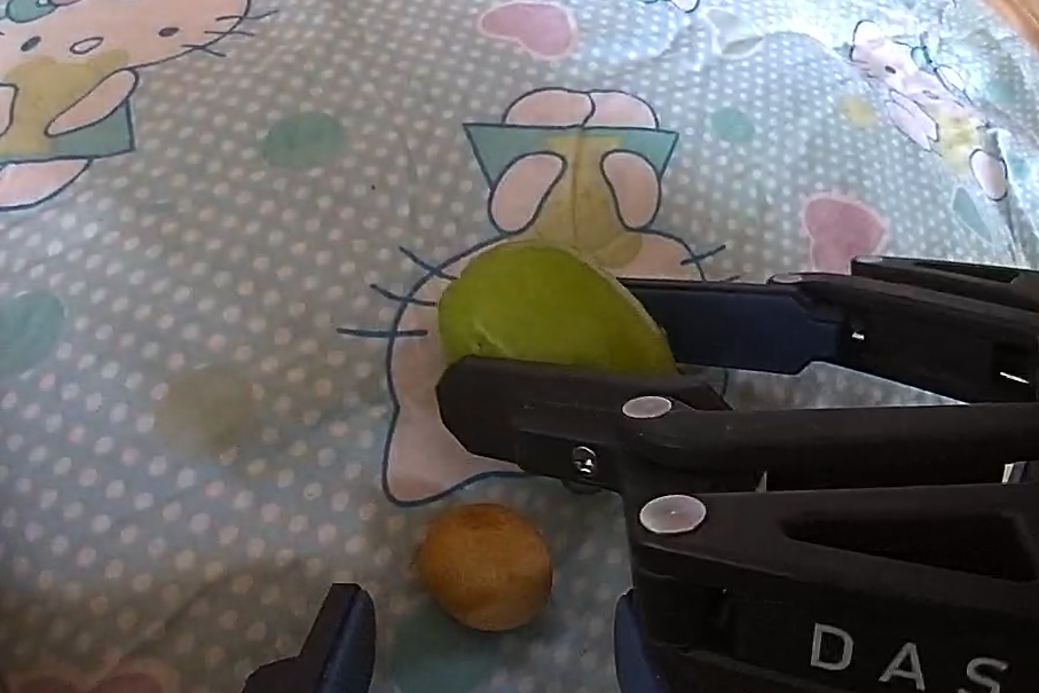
I'm about to grab the small brown round fruit at 480,560. How wide is it? Round it.
1 inch.
Any idea how far the small brown round fruit at 480,560 is from the green fruit at 525,302? Round it.
2 inches.
